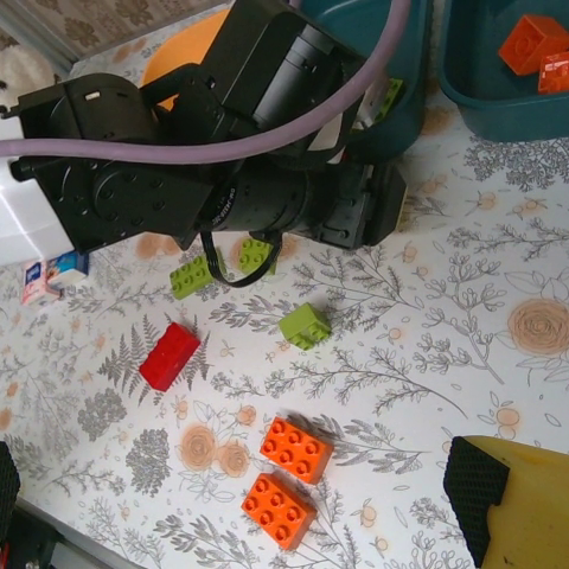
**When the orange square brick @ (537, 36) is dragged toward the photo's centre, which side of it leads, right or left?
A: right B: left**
B

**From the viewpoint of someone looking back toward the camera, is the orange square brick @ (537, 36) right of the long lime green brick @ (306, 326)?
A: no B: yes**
A

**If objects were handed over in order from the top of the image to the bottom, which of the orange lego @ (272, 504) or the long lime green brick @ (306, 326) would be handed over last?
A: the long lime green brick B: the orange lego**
B

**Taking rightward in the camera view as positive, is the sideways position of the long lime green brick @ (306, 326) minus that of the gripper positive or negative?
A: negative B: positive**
B

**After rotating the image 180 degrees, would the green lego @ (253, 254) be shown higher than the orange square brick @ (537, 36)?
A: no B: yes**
B

